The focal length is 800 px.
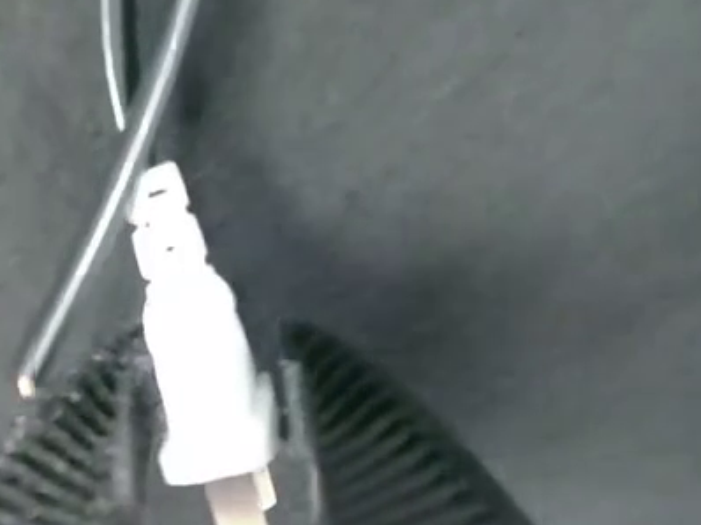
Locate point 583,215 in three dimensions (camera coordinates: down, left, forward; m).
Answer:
(-0.007, -0.034, 0.123)

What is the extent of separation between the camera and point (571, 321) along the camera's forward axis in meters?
0.13

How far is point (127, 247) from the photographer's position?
12.2cm

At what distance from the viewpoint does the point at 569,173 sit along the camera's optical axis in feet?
0.39

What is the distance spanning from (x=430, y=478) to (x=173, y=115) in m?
0.06

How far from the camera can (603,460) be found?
14.6 cm

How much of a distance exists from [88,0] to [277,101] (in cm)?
2.9

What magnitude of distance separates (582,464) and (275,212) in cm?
7.2

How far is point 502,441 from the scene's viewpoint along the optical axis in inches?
5.63

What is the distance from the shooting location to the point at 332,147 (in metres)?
0.12

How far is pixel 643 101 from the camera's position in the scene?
11.5 centimetres

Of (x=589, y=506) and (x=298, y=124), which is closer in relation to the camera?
(x=298, y=124)

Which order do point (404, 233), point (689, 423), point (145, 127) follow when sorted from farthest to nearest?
point (689, 423), point (404, 233), point (145, 127)

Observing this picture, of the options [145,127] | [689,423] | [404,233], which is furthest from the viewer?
[689,423]

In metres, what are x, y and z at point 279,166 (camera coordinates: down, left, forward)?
(-0.014, 0.010, 0.116)

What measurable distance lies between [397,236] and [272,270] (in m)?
0.02

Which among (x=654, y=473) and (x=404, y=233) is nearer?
(x=404, y=233)

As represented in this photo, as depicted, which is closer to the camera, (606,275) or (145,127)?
(145,127)

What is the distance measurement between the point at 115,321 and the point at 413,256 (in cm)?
4.9

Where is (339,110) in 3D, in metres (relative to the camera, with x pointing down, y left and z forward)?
(-0.022, 0.002, 0.113)

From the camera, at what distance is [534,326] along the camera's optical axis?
132mm

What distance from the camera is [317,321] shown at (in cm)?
13.0

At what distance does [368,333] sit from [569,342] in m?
0.03
